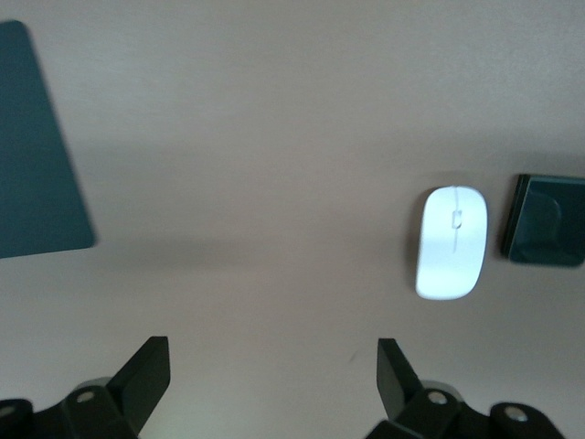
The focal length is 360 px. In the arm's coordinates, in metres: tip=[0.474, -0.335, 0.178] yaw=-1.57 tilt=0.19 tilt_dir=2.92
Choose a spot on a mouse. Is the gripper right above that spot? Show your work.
Mouse: pixel (451, 240)
Going straight down, the gripper lands at: (292, 234)
Gap right in the picture ≈ 0.142 m
Gap up in the picture ≈ 0.001 m
Picture right, in the arm's axes = (cos(yaw), sin(yaw)) = (cos(-1.57), sin(-1.57)) = (0.001, -1.000)
Picture up, in the arm's axes = (-sin(yaw), cos(yaw)) = (1.000, 0.001)
Move = gap right × picture right + gap up × picture up = 0.142 × (0.001, -1.000) + 0.001 × (1.000, 0.001) = (0.001, -0.142) m
New position = tip + move = (0.474, -0.335) + (0.001, -0.142) = (0.475, -0.477) m
Distance to move = √(0.001² + (-0.142)²) = 0.142 m
Lined up (within 0.02 m)? 0.142 ≥ 0.02, so no
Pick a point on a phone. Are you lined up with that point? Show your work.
Phone: pixel (546, 220)
Going straight down, the gripper lands at: (292, 234)
Gap right in the picture ≈ 0.232 m
Gap up in the picture ≈ 0.015 m
Picture right, in the arm's axes = (cos(yaw), sin(yaw)) = (cos(-1.57), sin(-1.57)) = (0.001, -1.000)
Picture up, in the arm's axes = (-sin(yaw), cos(yaw)) = (1.000, 0.001)
Move = gap right × picture right + gap up × picture up = 0.232 × (0.001, -1.000) + 0.015 × (1.000, 0.001) = (0.015, -0.232) m
New position = tip + move = (0.474, -0.335) + (0.015, -0.232) = (0.489, -0.567) m
Distance to move = √(0.015² + (-0.232)²) = 0.232 m
Lined up (within 0.02 m)? 0.232 ≥ 0.02, so no
